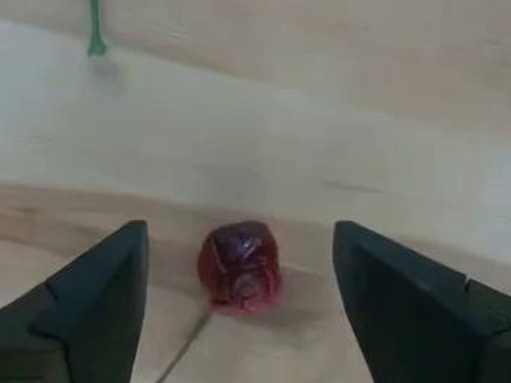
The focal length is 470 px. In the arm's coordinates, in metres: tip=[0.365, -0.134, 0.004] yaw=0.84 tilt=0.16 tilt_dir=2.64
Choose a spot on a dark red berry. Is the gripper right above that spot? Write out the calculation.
Dark red berry: at (240, 265)
Spot straight below the gripper: (254, 229)
Gap right in the picture ≈ -0.004 m
Gap up in the picture ≈ -0.008 m
Picture right, in the arm's axes = (cos(yaw), sin(yaw)) = (cos(0.84), sin(0.84)) = (0.667, 0.745)
Picture up, in the arm's axes = (-sin(yaw), cos(yaw)) = (-0.745, 0.667)
Move = gap right × picture right + gap up × picture up = -0.004 × (0.667, 0.745) + (-0.008) × (-0.745, 0.667) = (0.003, -0.008) m
Target = tip + move = (0.365, -0.134) + (0.003, -0.008) = (0.368, -0.142) m
Length of the move = √(0.003² + (-0.008)²) = 0.009 m
Lined up (within 0.02 m)? 0.009 < 0.02, so yes
